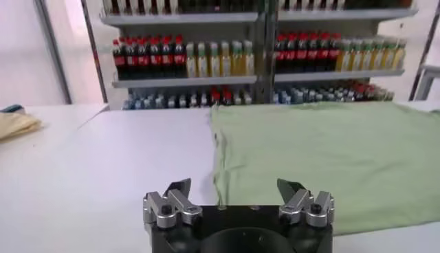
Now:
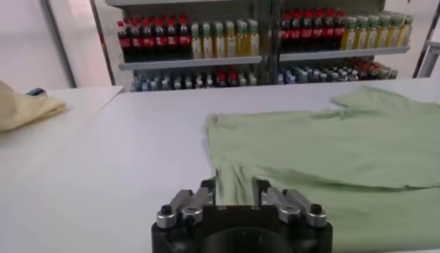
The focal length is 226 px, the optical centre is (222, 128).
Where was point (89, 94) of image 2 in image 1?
[71, 112]
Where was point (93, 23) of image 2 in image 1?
[88, 41]
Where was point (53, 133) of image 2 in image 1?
[18, 153]
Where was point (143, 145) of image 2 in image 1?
[113, 169]
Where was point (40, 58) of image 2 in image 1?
[36, 75]
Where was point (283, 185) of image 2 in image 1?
hidden
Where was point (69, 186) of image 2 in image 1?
[14, 219]
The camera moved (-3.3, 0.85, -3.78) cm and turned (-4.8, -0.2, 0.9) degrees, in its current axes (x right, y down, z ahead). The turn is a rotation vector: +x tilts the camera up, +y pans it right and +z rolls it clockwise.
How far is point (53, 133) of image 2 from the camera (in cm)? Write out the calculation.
In image 1: (18, 153)
Lens distortion: small
Without the rotation = (18, 153) rotated by (4.8, 0.2, -0.9) degrees = (21, 137)
Parallax in x = 21 − 53 = -32 px
Pixels from centre = 21 − 222 = -201 px
Depth = (focal length × move right − pixels from centre × move ahead) / parallax = (226 × (-3.3) − (-201) × (-3.78)) / (-32) = (-745.8 − 759.78) / (-32) = -1505.58 / (-32) = 47.0 cm
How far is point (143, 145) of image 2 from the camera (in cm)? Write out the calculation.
In image 1: (113, 169)
Lens distortion: small
Without the rotation = (113, 169) rotated by (4.8, 0.2, -0.9) degrees = (116, 151)
Parallax in x = 116 − 143 = -27 px
Pixels from centre = 116 − 222 = -106 px
Depth = (focal length × move right − pixels from centre × move ahead) / parallax = (226 × (-3.3) − (-106) × (-3.78)) / (-27) = (-745.8 − 400.68) / (-27) = -1146.48 / (-27) = 42.5 cm
